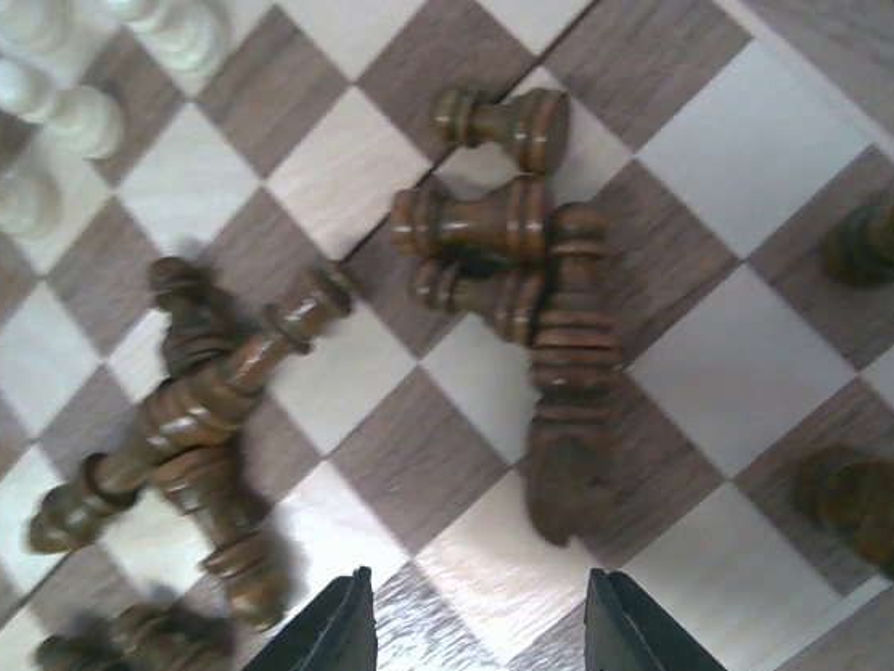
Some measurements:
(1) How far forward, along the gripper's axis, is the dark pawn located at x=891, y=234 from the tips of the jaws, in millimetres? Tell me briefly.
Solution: The axial distance from the jaws to the dark pawn located at x=891, y=234 is 27 mm.
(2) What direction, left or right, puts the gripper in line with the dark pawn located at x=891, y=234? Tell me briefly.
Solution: The lateral correction needed for the dark pawn located at x=891, y=234 is to the right.
